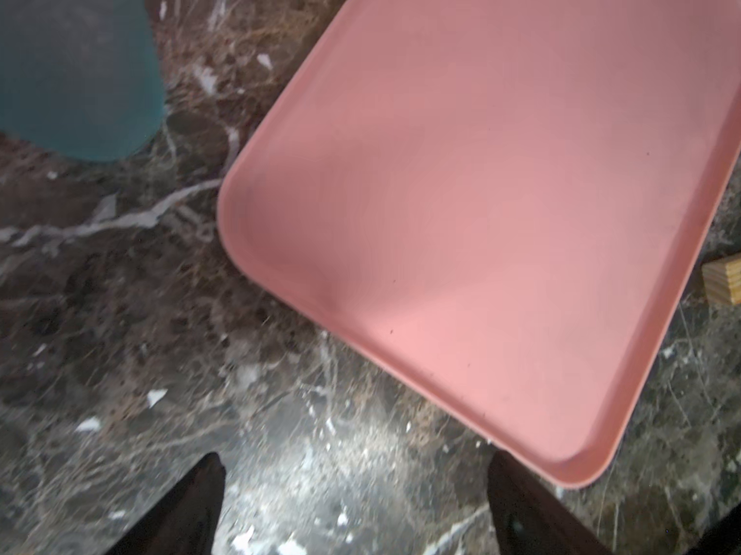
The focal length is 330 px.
[request] Shift the hand to face the pink tray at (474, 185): how much over and up or down in centimetres? Use signs: + is right and up.
[reply] (+7.6, +4.8)
[request] Give the along-axis distance from the fingertip plane to the pink tray. [centimetres]
[reply] 13.9
